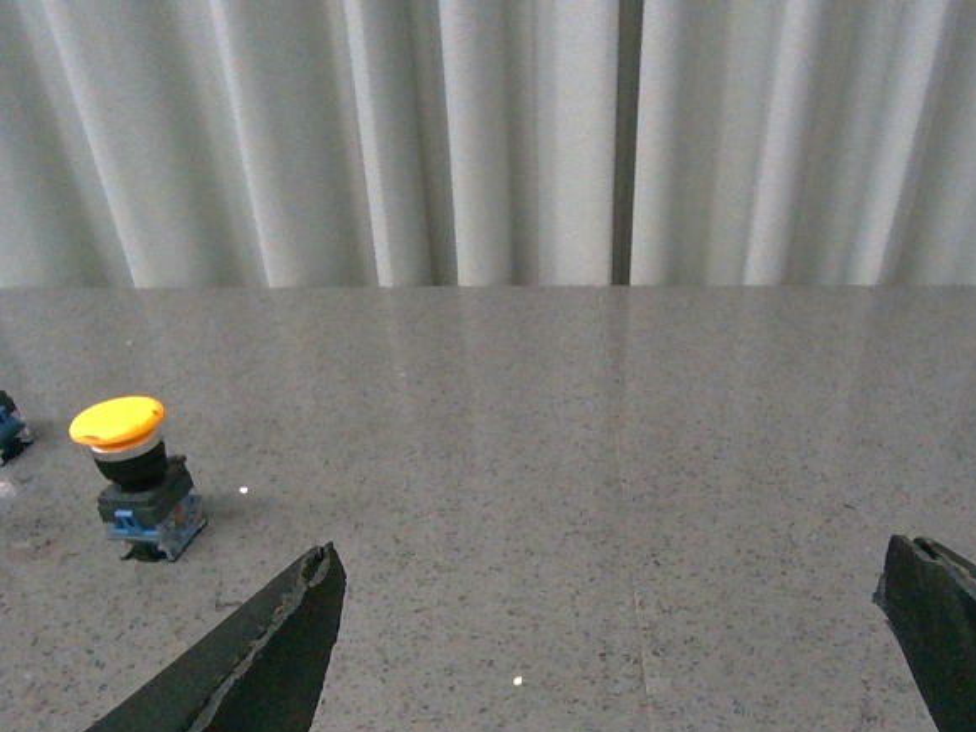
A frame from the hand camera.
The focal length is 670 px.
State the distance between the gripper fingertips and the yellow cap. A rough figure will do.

285 mm.

